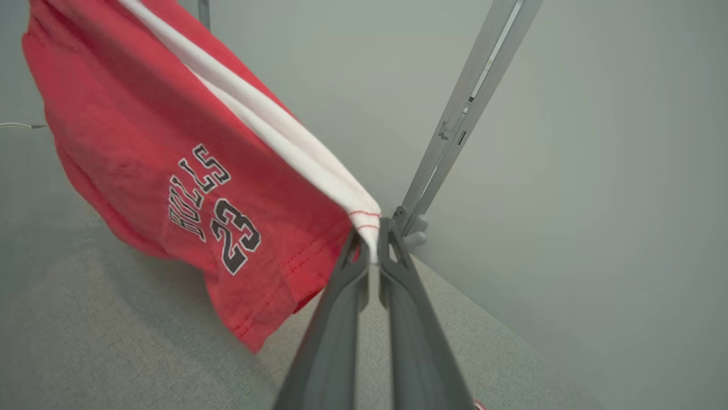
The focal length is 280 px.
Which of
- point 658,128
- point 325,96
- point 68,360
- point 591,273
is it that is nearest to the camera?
point 68,360

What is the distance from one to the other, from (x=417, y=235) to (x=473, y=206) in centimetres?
15.4

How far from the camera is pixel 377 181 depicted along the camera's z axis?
734mm

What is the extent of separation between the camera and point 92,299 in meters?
0.310

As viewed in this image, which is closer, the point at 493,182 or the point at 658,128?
the point at 658,128

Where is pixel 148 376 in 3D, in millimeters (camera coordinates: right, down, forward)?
(-206, 166, 260)

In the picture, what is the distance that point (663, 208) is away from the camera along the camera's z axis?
1.331 ft

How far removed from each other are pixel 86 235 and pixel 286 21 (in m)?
0.650

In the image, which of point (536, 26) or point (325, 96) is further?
point (325, 96)

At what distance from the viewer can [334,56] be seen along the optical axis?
2.179 ft

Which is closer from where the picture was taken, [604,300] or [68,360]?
[68,360]

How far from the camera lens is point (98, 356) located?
0.869ft

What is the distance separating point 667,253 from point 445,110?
44.2 cm

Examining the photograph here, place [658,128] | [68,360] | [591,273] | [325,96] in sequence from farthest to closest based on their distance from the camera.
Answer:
[325,96]
[591,273]
[658,128]
[68,360]

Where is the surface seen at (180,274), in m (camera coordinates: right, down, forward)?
(-0.235, 0.090, 0.356)

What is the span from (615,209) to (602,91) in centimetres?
19.5

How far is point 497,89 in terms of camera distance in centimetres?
48.8

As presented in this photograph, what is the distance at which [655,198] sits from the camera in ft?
1.334

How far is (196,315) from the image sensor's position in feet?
1.041

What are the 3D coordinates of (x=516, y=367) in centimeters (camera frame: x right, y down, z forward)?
(21.2, 22.3, 37.4)

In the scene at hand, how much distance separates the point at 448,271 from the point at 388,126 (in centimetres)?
38.3

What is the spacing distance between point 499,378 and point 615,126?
15.77 inches

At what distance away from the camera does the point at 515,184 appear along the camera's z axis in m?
0.531
